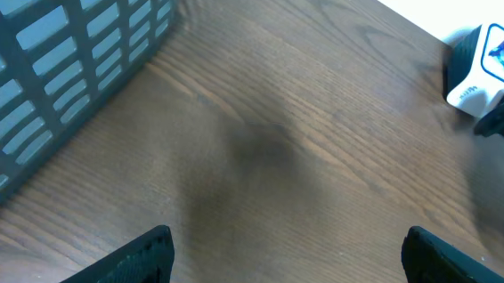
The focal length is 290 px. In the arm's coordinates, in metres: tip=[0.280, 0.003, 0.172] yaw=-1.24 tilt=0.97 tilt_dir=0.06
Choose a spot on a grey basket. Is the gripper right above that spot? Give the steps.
Grey basket: pixel (83, 27)
Spot straight below the gripper: (207, 267)
Error right in the picture ≈ -0.101 m
Error up in the picture ≈ 0.115 m
Picture right, in the arm's axes = (cos(yaw), sin(yaw)) = (cos(-1.24), sin(-1.24)) = (0.325, -0.946)
Picture up, in the arm's axes = (-sin(yaw), cos(yaw)) = (0.946, 0.325)
Move = error right * picture right + error up * picture up = -0.101 * (0.325, -0.946) + 0.115 * (0.946, 0.325) = (0.076, 0.133) m
Target = tip + move = (0.280, 0.003) + (0.076, 0.133) = (0.356, 0.136) m
Length of the move = sqrt(0.076^2 + 0.133^2) = 0.153 m
Lined up (within 0.02 m)? 0.153 >= 0.02, so no
